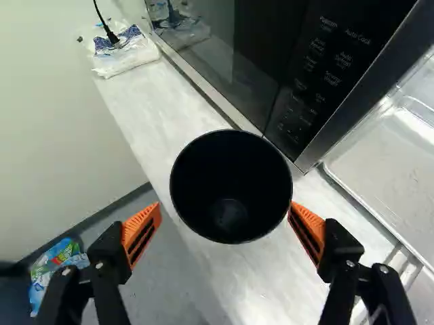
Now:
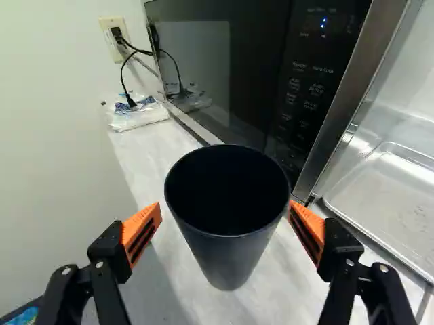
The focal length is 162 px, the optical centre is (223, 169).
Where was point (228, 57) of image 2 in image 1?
out of view
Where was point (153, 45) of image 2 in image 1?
out of view
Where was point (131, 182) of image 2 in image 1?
[131, 142]
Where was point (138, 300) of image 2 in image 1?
hidden
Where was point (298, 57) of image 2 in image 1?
[329, 11]
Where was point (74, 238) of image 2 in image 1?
[88, 183]
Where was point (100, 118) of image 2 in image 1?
[80, 58]
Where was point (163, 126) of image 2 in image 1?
[154, 70]
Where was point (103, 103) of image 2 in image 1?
[79, 39]
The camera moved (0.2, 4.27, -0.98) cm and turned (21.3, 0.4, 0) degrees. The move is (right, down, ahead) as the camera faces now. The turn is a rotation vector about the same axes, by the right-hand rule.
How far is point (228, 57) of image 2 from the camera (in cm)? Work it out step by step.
Match in image 1: out of view, so can't triangulate
Estimated depth ≈ 22.4 cm
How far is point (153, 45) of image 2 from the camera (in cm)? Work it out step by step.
Match in image 1: out of view, so can't triangulate
Estimated depth ≈ 42.0 cm
